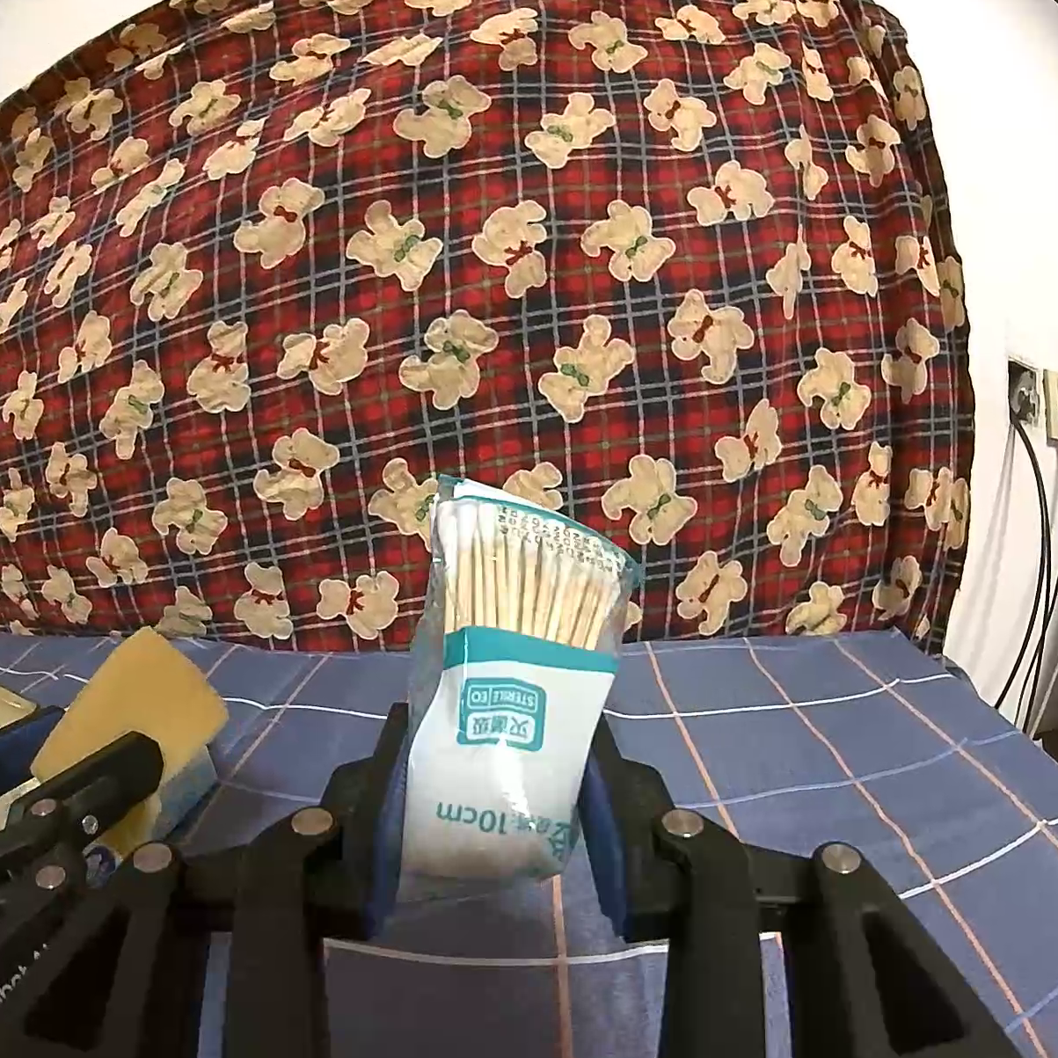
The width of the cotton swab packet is 40mm.
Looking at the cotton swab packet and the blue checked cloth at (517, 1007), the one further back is the blue checked cloth.
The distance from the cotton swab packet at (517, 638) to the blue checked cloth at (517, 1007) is 142mm.
